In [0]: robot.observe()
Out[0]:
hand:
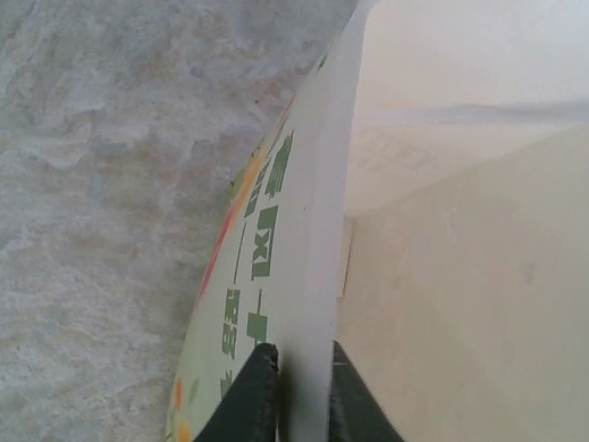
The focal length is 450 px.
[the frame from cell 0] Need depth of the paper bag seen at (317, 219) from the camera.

3.3 in

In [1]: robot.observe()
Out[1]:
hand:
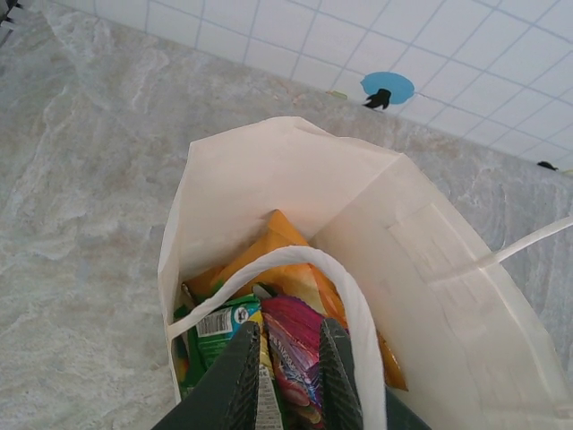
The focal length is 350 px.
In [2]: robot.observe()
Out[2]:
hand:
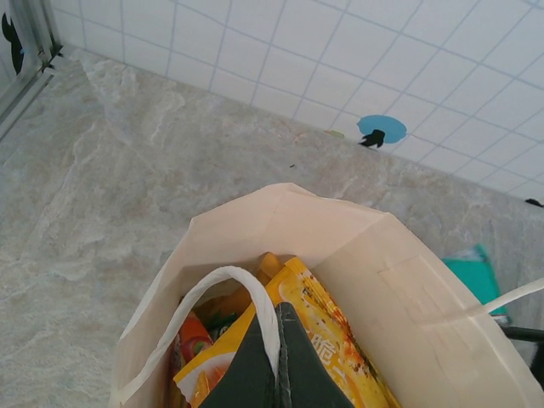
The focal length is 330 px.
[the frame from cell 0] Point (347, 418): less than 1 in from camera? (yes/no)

no

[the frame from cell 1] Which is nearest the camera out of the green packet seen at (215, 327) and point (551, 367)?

point (551, 367)

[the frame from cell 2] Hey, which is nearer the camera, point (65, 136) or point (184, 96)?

point (65, 136)

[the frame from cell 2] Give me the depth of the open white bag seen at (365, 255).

9.7 in

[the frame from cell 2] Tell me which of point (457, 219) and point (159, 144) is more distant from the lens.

point (457, 219)

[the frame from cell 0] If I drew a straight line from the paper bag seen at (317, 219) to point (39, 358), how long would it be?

10.5 in

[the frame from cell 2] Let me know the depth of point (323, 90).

21.4 in

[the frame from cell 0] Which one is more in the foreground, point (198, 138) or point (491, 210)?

point (491, 210)

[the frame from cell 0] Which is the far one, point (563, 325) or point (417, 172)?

point (417, 172)

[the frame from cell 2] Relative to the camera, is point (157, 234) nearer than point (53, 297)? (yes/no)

no

